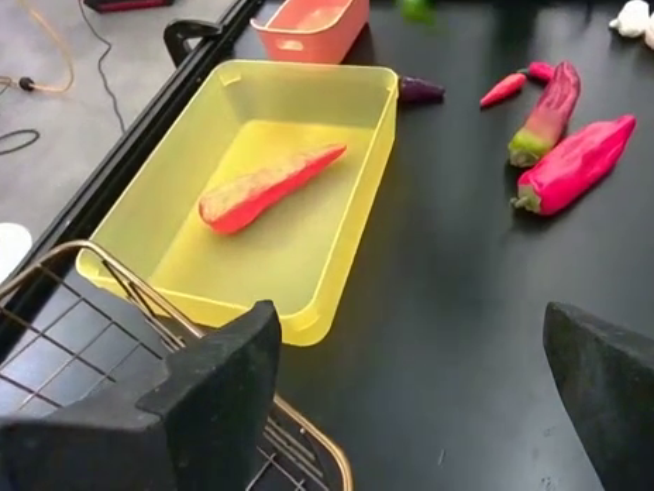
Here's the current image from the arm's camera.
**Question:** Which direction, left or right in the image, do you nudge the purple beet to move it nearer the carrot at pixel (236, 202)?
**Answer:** Left.

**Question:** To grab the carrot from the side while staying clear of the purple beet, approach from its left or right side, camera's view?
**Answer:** Left.

